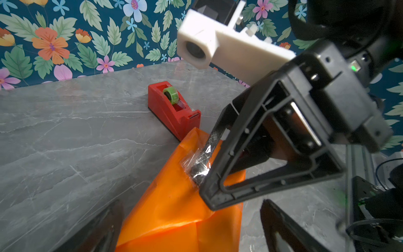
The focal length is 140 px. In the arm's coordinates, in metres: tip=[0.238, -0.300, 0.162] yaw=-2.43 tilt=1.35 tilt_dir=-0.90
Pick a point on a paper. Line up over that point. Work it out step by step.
Paper: pixel (174, 207)
Where the gripper would land: (195, 205)
Offset right in the image ≈ -0.013 m
Offset up in the image ≈ 0.007 m
Image right, in the arm's axes = (cos(yaw), sin(yaw)) = (cos(-2.43), sin(-2.43)) = (-0.757, -0.653)
Image up, in the arm's axes = (-sin(yaw), cos(yaw)) = (0.653, -0.757)
Move = offset right × image right + offset up × image up = -0.013 × (-0.757, -0.653) + 0.007 × (0.653, -0.757) = (0.014, 0.003) m
Goal = tip + move = (0.238, -0.300) + (0.014, 0.003) = (0.252, -0.297) m
Distance to move = √(0.014² + 0.003²) = 0.014 m
Lined up before moving (within 0.02 m)? 0.014 < 0.02, so yes
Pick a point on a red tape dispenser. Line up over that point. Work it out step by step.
Red tape dispenser: pixel (172, 108)
Where the gripper would land: (195, 205)
Offset right in the image ≈ -0.037 m
Offset up in the image ≈ 0.231 m
Image right, in the arm's axes = (cos(yaw), sin(yaw)) = (cos(-2.43), sin(-2.43)) = (-0.757, -0.653)
Image up, in the arm's axes = (-sin(yaw), cos(yaw)) = (0.653, -0.757)
Move = offset right × image right + offset up × image up = -0.037 × (-0.757, -0.653) + 0.231 × (0.653, -0.757) = (0.179, -0.151) m
Goal = tip + move = (0.238, -0.300) + (0.179, -0.151) = (0.417, -0.451) m
Distance to move = √(0.179² + (-0.151)²) = 0.234 m
Lined up before moving (within 0.02 m)? 0.234 ≥ 0.02, so no
